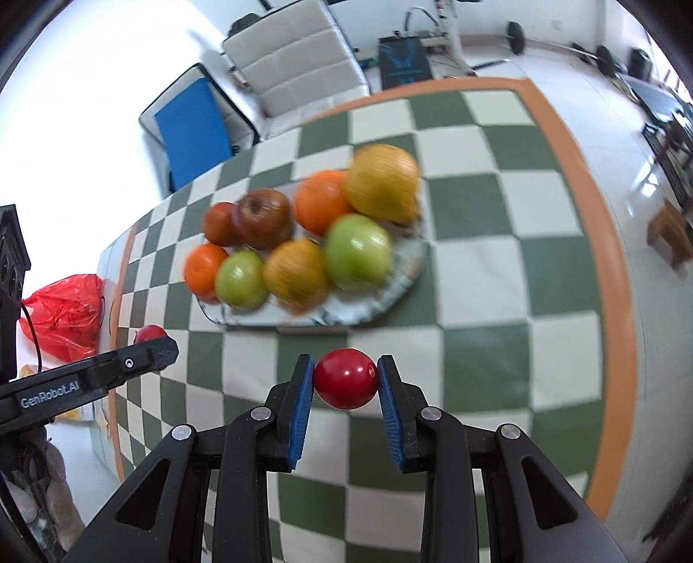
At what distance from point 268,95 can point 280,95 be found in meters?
0.046

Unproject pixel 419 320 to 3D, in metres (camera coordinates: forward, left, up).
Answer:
(0.218, -0.063, -0.022)

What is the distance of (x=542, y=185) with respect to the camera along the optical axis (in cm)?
19.6

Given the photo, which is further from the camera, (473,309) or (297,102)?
(297,102)

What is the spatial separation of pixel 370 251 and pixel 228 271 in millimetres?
140

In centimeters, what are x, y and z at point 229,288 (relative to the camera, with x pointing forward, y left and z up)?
(23.8, 10.9, 0.5)

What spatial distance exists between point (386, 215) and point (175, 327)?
33.7 cm

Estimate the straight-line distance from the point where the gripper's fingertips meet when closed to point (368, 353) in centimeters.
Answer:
10.1

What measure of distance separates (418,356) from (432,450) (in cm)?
15.5

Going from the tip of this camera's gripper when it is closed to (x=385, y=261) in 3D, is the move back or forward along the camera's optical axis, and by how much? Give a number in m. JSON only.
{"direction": "forward", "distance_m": 0.066}

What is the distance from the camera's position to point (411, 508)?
0.176 metres

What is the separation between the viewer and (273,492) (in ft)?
0.740

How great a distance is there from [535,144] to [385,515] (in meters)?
0.411

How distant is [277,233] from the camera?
25.0cm

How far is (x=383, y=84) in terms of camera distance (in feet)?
3.501

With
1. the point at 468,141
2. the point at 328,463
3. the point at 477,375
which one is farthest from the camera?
the point at 468,141

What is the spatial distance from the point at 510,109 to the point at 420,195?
185 millimetres

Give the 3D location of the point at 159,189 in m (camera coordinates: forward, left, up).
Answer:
(0.891, 0.802, 0.456)

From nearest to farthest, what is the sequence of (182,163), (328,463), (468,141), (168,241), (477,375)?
(477,375)
(328,463)
(468,141)
(168,241)
(182,163)

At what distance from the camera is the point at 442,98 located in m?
0.262

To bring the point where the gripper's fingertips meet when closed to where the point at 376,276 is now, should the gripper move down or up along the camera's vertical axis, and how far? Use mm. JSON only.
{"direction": "up", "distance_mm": 49}

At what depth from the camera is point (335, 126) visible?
312 mm

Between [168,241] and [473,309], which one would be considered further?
[168,241]

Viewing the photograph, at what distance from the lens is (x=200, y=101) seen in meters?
0.661

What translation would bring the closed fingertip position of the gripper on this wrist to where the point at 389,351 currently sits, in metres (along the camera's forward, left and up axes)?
(0.092, -0.037, -0.012)

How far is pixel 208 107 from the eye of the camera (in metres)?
0.680

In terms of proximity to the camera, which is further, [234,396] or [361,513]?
[234,396]
